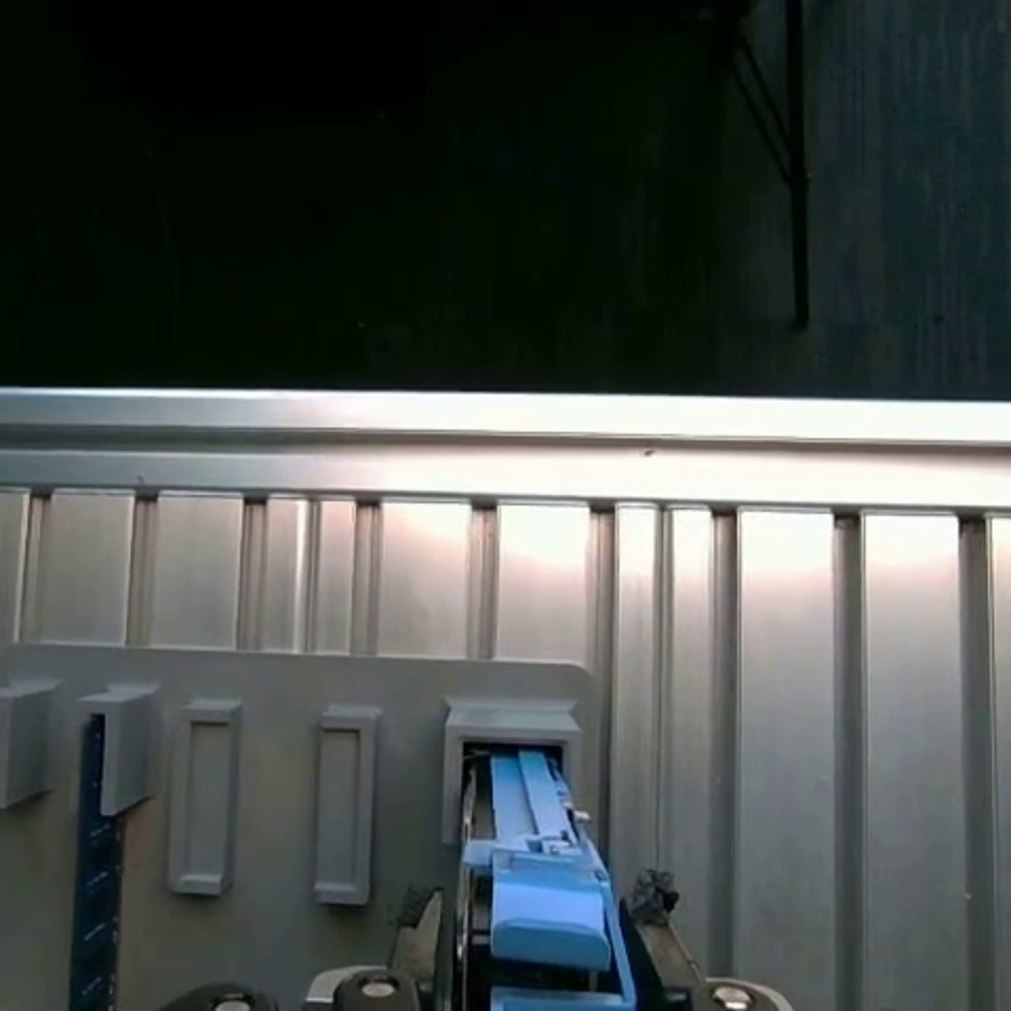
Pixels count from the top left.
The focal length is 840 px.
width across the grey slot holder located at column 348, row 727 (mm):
18
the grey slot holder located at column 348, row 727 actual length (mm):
61
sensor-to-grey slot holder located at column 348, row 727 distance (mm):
262
